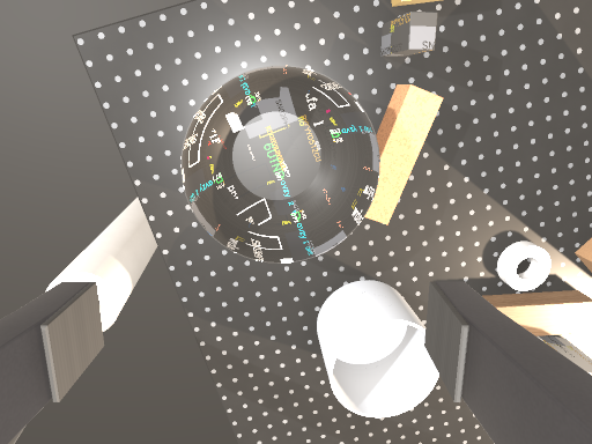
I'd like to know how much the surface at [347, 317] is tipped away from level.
90°
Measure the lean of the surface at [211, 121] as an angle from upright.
31°
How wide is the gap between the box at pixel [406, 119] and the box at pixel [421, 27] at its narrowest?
3 cm
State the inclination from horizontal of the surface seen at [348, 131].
58°
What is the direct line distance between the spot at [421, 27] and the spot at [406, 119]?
10 cm
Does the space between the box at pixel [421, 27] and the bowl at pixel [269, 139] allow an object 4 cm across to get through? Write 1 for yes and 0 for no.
1
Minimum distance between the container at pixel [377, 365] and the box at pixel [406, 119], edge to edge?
9 cm
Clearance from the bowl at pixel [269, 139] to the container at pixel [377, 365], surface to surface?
10 cm
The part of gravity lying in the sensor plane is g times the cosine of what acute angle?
72°
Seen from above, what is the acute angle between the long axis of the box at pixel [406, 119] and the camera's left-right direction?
69°
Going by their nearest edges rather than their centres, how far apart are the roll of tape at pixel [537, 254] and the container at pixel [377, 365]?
14 cm
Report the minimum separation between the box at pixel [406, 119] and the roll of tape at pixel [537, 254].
19 cm
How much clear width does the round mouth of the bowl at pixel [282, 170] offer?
20 cm
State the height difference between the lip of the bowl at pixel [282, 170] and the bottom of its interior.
9 cm
